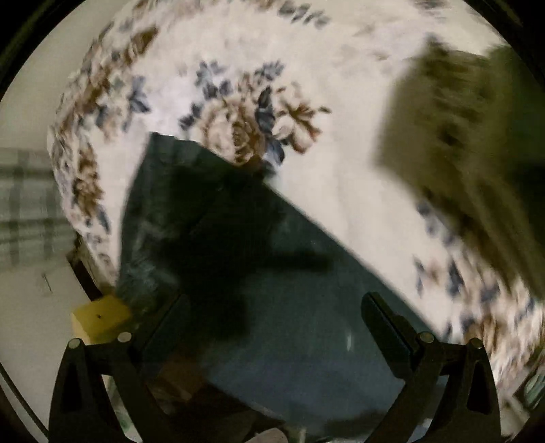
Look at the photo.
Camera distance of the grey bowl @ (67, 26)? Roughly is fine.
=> Not in this picture.
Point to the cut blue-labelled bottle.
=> Not in this picture.
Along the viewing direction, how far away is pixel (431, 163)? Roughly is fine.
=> ~17 cm.
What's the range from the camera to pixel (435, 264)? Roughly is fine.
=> ~18 cm.
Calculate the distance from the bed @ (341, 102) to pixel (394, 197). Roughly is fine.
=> ~12 cm.
